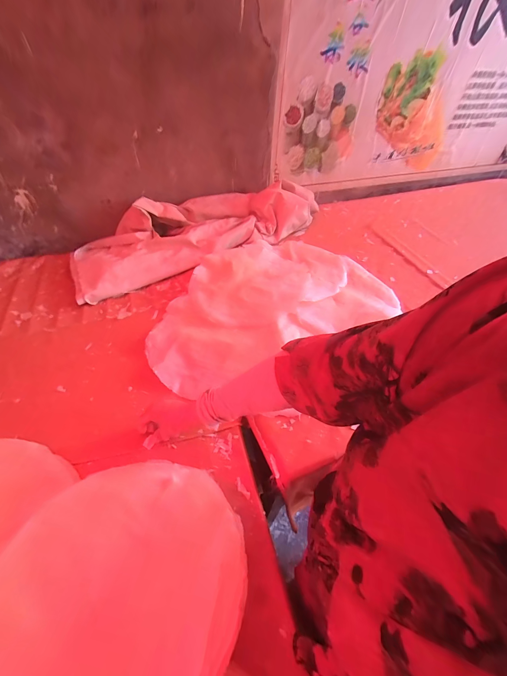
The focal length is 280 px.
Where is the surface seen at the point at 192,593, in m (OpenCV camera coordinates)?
(-0.084, 0.351, 0.378)

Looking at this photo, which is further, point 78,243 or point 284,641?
point 78,243

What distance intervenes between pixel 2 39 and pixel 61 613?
1184 mm

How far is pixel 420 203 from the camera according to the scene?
132.5cm

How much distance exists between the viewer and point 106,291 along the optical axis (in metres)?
0.819

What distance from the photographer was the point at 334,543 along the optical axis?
13.10 inches

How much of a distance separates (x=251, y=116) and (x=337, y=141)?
41.6cm

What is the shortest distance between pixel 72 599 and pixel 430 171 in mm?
2046

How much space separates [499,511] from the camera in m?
0.150

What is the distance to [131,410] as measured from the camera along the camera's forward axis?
599 mm

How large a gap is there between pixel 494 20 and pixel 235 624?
205.1 cm

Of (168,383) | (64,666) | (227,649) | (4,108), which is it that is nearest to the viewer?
(227,649)

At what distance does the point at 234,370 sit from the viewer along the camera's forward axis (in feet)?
2.088

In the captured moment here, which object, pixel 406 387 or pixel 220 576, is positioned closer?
pixel 406 387

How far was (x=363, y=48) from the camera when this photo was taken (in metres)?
1.017

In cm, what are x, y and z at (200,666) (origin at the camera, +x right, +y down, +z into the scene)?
(-5.9, 36.6, 30.7)

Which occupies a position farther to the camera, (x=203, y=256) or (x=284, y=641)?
(x=203, y=256)

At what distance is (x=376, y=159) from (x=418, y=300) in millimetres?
858

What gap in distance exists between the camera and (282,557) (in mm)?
1041

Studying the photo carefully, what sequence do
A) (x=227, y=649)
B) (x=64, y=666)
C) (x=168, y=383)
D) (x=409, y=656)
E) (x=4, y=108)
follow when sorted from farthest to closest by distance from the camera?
(x=4, y=108) → (x=168, y=383) → (x=64, y=666) → (x=227, y=649) → (x=409, y=656)

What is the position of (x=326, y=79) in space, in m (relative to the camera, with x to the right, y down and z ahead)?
(0.260, -0.924, 0.987)

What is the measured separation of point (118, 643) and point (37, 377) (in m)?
0.532

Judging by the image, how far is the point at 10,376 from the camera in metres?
0.645
